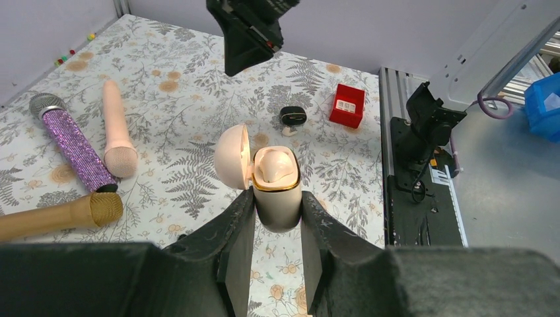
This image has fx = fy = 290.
(1) The cream charging case at (273, 173) to the lid at (232, 153), how far?
(A) 3.9 in
(B) 2.3 in
(C) 1.3 in
(D) 0.8 in
Solution: (D)
(2) Please estimate the real-world length of the lid at (232, 153), taking its longest visible dimension.
(A) 2.3 in
(B) 1.5 in
(C) 3.3 in
(D) 1.1 in
Solution: (D)
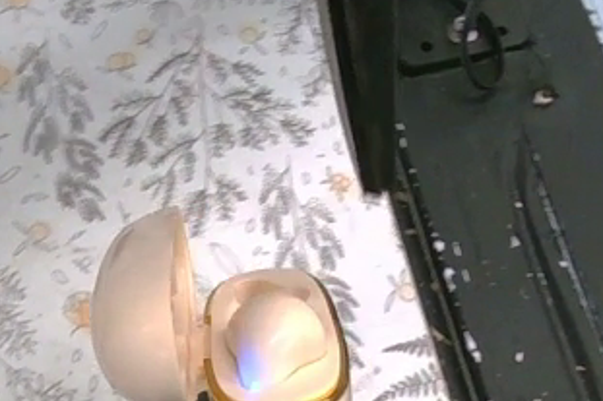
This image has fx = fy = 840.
(3) The cream earbud at (276, 332) to the floral cloth at (111, 93), how far?
(A) 13.0 in
(B) 28.4 in
(C) 6.0 in
Solution: (A)
